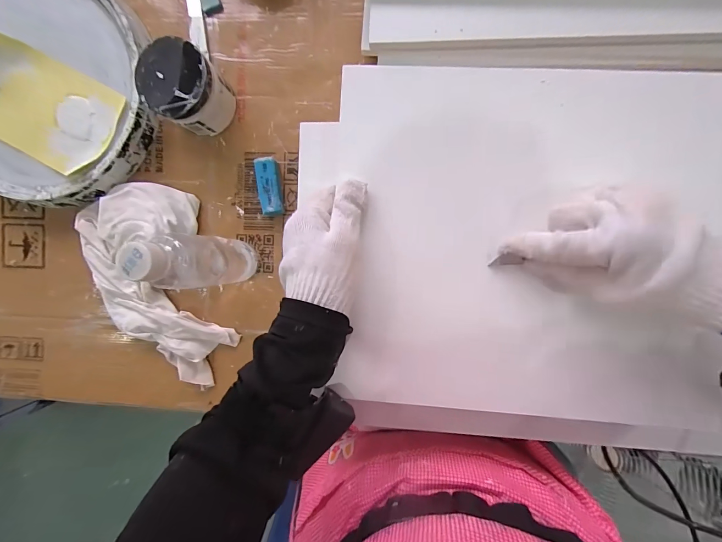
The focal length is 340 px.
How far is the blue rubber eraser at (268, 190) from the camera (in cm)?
43.3
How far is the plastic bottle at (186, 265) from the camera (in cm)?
35.0
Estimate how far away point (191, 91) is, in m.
0.368
